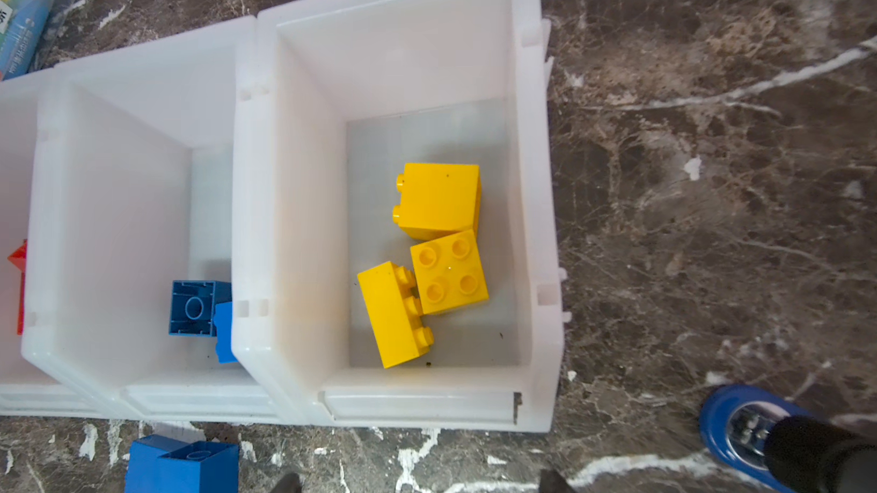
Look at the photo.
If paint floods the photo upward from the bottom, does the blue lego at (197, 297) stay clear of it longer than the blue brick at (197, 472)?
yes

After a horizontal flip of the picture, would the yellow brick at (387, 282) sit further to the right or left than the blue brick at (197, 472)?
left

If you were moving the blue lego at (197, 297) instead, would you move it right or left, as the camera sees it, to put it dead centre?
right

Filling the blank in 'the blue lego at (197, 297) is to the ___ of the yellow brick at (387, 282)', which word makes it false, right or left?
right

